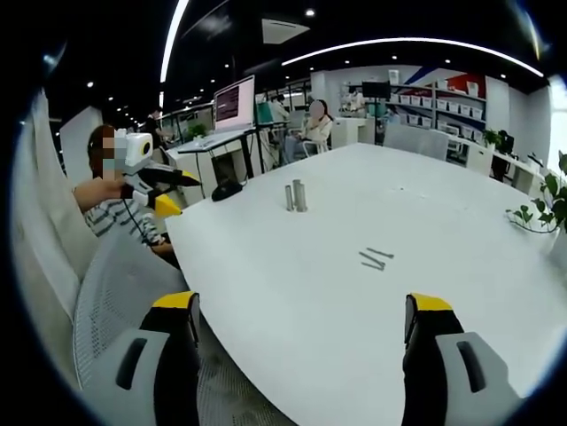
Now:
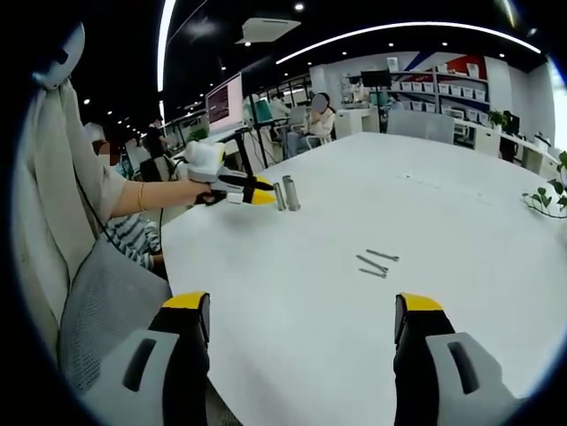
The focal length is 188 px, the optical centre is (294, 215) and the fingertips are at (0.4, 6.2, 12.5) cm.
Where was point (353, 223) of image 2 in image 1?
[354, 225]
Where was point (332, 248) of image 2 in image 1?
[337, 245]
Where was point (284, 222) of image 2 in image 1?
[293, 221]
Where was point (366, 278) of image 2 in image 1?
[366, 270]
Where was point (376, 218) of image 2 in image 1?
[374, 223]
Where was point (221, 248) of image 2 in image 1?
[233, 242]
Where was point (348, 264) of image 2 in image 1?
[351, 259]
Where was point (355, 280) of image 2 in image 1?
[357, 274]
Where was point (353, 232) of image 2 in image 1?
[354, 232]
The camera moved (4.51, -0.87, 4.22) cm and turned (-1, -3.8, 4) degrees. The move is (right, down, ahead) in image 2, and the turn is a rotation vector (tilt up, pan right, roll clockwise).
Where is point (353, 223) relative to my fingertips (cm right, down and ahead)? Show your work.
Match in image 1: (354, 225)
Lens distortion: too large to triangulate
Estimated depth: about 33.0 cm
Right of the camera: about 10.6 cm
Down from the camera: about 1.4 cm
From the fingertips = (right, down, depth) - fingertips = (10.6, 1.4, 33.0) - (0.4, 6.2, 12.5) = (10.2, -4.8, 20.5) cm
Between the fingers? no
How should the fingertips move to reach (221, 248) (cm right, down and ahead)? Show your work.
Match in image 1: (233, 242)
Lens distortion: too large to triangulate
Estimated depth: about 34.3 cm
Right of the camera: about -14.3 cm
Down from the camera: about 6.6 cm
From the fingertips = (right, down, depth) - fingertips = (-14.3, 6.6, 34.3) - (0.4, 6.2, 12.5) = (-14.7, 0.4, 21.8) cm
Between the fingers? no
